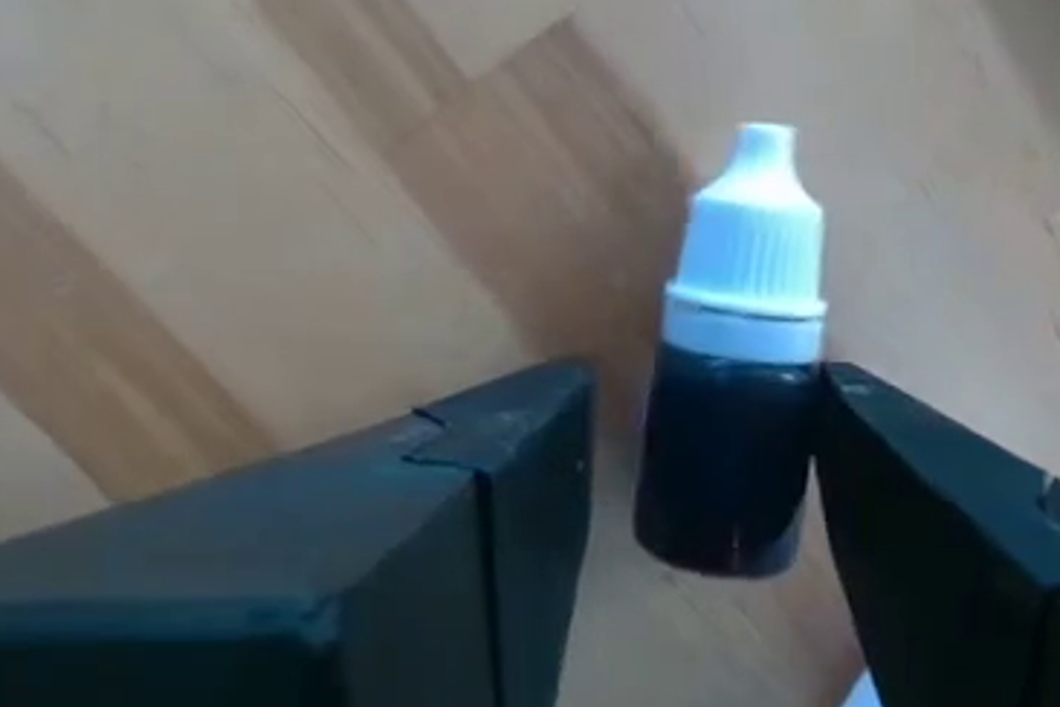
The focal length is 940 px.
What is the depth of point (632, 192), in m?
0.105
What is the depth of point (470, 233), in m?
0.101
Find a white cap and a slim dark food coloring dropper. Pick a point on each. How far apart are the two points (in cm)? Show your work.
White cap: pixel (754, 230), depth: about 9.5 cm
Slim dark food coloring dropper: pixel (728, 427), depth: about 9.5 cm
Gap across the image: about 2.0 cm
Depth gap = 9.5 - 9.5 = 0.0 cm
Straight-line distance = sqrt(gap across the image^2 + depth gap^2) = sqrt(2.0^2 + 0.0^2) = 2.0 cm
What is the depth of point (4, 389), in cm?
9.0
